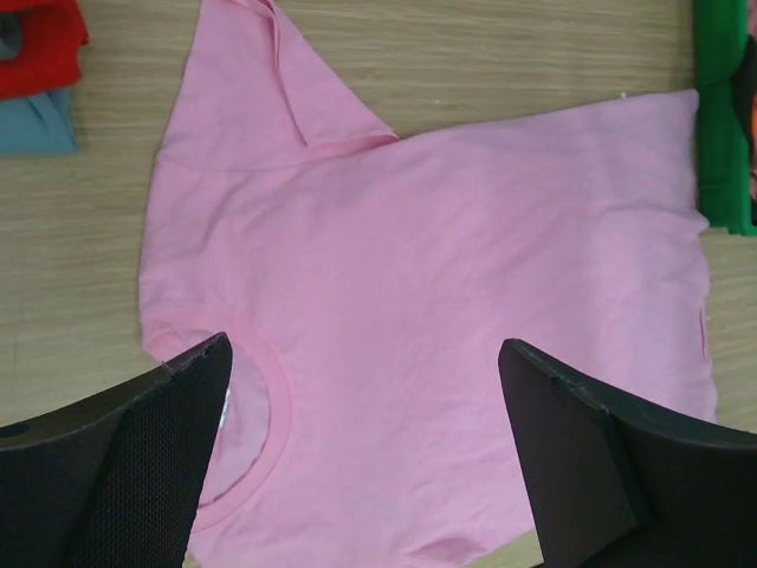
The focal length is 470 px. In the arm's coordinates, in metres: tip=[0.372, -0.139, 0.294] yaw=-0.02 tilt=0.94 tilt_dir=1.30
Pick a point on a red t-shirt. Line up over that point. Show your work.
Red t-shirt: pixel (41, 42)
Where the gripper would land: (270, 312)
Offset right in the image ≈ -0.152 m
Offset up in the image ≈ 0.177 m
Image right, in the arm's axes = (cos(yaw), sin(yaw)) = (cos(-0.02), sin(-0.02)) = (1.000, -0.020)
Image up, in the arm's axes = (-sin(yaw), cos(yaw)) = (0.020, 1.000)
Move = offset right × image right + offset up × image up = -0.152 × (1.000, -0.020) + 0.177 × (0.020, 1.000) = (-0.148, 0.180) m
New position = tip + move = (0.372, -0.139) + (-0.148, 0.180) = (0.224, 0.041) m
Distance to move = √((-0.148)² + 0.180²) = 0.233 m
Lined up already (within 0.02 m)? 0.233 ≥ 0.02, so no
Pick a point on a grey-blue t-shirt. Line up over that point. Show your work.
Grey-blue t-shirt: pixel (36, 120)
Where the gripper would land: (270, 312)
Offset right in the image ≈ -0.167 m
Offset up in the image ≈ 0.138 m
Image right, in the arm's axes = (cos(yaw), sin(yaw)) = (cos(-0.02), sin(-0.02)) = (1.000, -0.020)
Image up, in the arm's axes = (-sin(yaw), cos(yaw)) = (0.020, 1.000)
Move = offset right × image right + offset up × image up = -0.167 × (1.000, -0.020) + 0.138 × (0.020, 1.000) = (-0.164, 0.141) m
New position = tip + move = (0.372, -0.139) + (-0.164, 0.141) = (0.208, 0.002) m
Distance to move = √((-0.164)² + 0.141²) = 0.216 m
Lined up already (within 0.02 m)? 0.216 ≥ 0.02, so no
